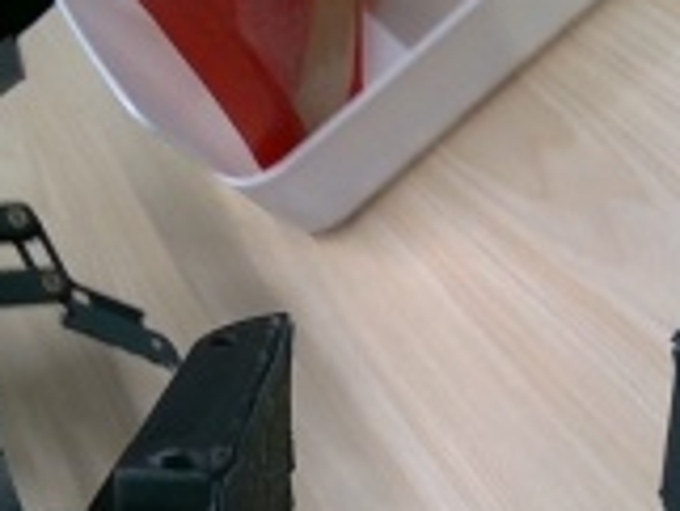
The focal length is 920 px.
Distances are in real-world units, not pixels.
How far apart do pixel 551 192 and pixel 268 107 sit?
0.10m

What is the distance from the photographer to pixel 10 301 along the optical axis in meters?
0.29

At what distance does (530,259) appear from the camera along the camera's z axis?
0.31 m

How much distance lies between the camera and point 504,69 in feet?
1.14

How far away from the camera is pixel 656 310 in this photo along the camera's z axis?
0.28m

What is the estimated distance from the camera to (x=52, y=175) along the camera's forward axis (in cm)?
48.0

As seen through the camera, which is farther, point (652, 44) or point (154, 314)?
point (154, 314)

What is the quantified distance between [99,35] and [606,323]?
22.9 centimetres

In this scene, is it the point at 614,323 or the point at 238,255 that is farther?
the point at 238,255

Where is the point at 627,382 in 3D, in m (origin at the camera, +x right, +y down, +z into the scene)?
(0.088, 0.039, 0.275)

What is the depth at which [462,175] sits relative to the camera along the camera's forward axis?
347 mm

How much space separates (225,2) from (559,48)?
137mm

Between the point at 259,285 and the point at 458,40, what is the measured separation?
0.406 feet

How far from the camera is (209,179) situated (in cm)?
41.9

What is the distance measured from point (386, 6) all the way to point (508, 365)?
184 mm

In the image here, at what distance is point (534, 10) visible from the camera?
33.2cm

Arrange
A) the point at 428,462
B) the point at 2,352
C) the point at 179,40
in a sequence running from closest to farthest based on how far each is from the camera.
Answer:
the point at 179,40
the point at 428,462
the point at 2,352

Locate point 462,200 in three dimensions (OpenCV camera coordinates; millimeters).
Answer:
(46, -20, 341)

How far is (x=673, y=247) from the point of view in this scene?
0.951 feet

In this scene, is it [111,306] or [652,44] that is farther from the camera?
[652,44]

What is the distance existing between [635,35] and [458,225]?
9.6cm

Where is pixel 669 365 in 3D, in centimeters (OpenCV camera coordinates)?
(10.0, 3.3, 27.2)

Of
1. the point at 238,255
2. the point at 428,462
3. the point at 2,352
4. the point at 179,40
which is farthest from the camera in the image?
the point at 2,352
